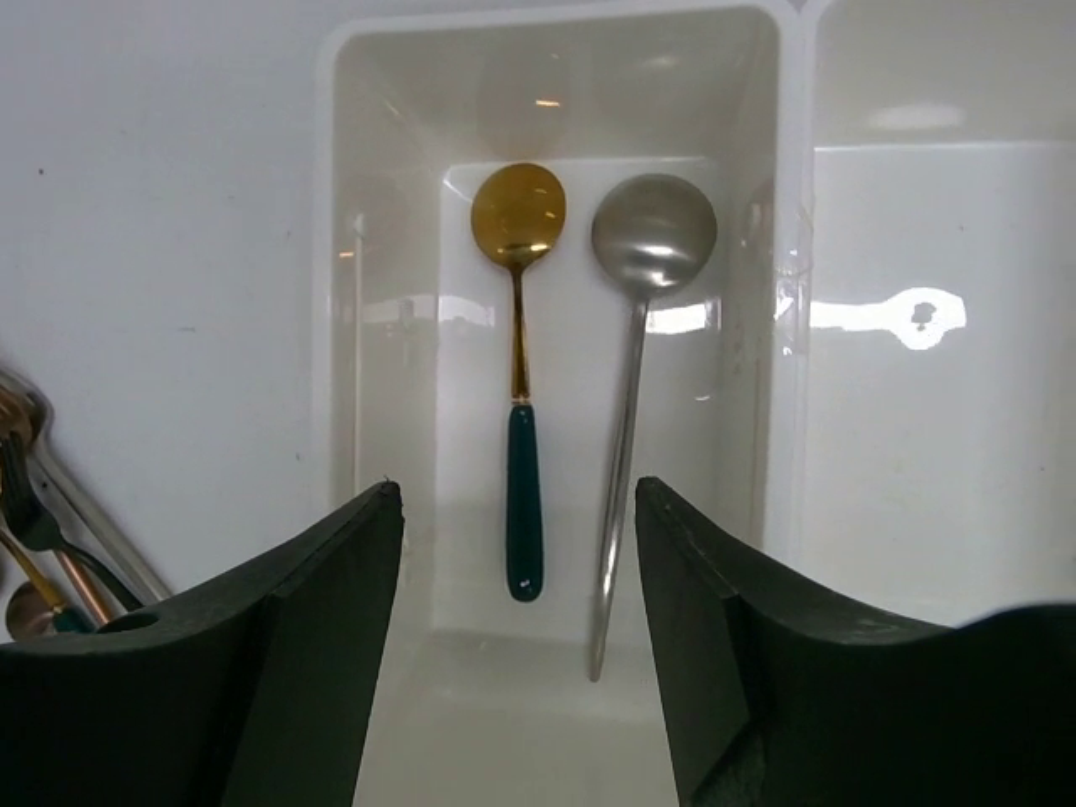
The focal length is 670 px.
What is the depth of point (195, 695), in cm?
6.1
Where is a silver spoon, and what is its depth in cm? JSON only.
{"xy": [656, 226], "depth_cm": 26.2}
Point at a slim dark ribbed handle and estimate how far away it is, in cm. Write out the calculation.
Pixel: (525, 491)
Endpoints: (524, 406), (524, 601)
Size in the image = 601 - 406 = 195 px
Actual size ≈ 8.2 cm
Distance = focal length × actual size / size in the image = 670 × 8.2 / 195 = 28.2 cm
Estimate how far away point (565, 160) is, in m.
0.279
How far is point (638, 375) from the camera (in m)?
0.276
